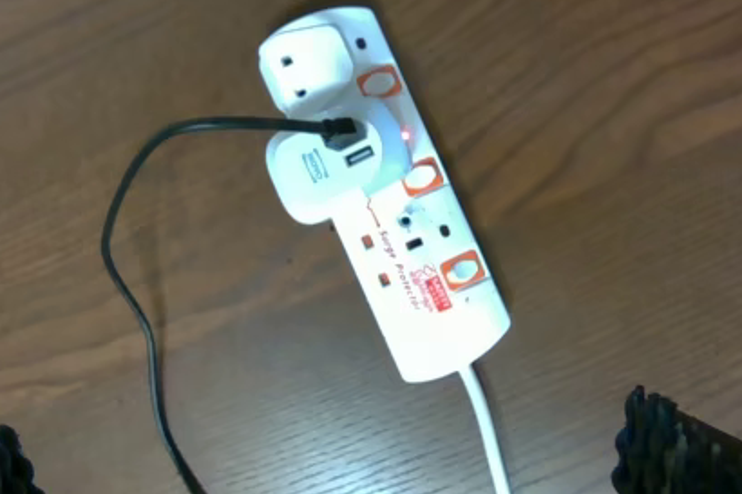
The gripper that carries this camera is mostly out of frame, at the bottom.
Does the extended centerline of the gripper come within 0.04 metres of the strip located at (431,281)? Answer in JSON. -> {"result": false}
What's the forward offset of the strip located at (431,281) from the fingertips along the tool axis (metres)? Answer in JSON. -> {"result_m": 0.208}
